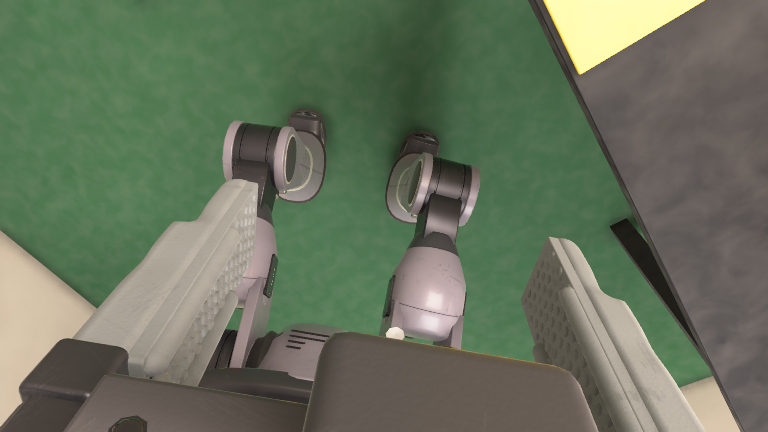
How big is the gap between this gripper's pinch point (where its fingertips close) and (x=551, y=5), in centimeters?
29.8

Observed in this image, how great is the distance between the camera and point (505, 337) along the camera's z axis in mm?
1530

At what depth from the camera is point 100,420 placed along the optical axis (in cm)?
6.3

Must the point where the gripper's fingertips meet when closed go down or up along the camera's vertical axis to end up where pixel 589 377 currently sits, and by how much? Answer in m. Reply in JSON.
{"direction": "down", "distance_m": 0.030}

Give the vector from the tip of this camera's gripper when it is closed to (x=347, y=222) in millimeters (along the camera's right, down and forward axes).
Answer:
(-109, 9, 1181)

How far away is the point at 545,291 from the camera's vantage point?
0.147 m

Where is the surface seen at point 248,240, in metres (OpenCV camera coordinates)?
(-0.043, 0.008, 0.148)

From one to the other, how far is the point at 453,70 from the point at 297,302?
0.856m

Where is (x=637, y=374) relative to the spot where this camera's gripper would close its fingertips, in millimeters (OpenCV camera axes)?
(52, 25, -55)

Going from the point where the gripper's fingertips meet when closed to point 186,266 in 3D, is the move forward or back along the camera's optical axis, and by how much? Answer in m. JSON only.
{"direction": "back", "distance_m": 0.051}

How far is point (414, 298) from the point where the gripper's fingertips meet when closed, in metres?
0.534

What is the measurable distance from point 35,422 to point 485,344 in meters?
1.579

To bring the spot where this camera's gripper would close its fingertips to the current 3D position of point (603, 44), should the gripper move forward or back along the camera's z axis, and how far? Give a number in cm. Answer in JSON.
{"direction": "forward", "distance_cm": 21.8}

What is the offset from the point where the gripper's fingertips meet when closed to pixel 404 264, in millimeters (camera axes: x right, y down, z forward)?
(27, 65, 560)

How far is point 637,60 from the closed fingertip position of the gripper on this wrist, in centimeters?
33.8

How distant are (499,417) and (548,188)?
4.227 feet

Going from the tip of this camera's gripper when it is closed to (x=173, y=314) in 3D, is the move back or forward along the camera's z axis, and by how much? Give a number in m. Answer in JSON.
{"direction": "back", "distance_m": 0.063}

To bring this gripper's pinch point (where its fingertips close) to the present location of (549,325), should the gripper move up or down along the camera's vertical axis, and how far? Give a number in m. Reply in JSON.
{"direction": "down", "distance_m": 0.023}

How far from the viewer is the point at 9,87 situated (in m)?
1.185

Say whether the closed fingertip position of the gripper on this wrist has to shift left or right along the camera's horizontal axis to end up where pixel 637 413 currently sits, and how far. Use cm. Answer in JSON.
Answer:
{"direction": "right", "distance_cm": 4.7}
